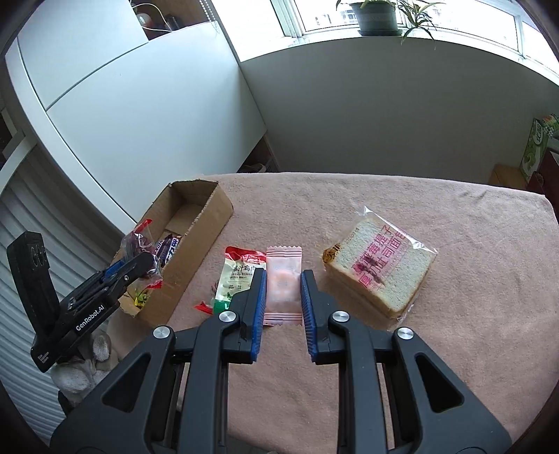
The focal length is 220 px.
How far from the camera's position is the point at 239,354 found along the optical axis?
0.064 metres

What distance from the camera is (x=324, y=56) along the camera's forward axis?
0.518m

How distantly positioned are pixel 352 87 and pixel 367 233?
581mm

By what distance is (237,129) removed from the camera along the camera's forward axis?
685 mm

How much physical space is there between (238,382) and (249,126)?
773 millimetres

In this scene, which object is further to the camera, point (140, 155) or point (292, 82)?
point (292, 82)

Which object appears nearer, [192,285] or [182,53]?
[192,285]

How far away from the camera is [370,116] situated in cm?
62.9

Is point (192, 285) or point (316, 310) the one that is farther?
point (192, 285)

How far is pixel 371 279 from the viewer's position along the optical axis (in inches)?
7.81

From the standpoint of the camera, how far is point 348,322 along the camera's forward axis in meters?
0.074

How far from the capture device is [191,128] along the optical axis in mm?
519

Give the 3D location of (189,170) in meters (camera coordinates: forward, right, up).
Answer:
(0.539, -0.247, 0.135)

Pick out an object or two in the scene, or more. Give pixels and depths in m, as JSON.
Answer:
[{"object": "pale pink packet", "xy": [284, 293], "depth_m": 0.125}]

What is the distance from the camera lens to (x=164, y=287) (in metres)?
0.260

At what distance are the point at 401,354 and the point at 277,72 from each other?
79.4cm

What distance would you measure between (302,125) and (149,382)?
843 mm

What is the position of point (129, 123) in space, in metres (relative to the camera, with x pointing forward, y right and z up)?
(0.354, -0.333, 0.214)
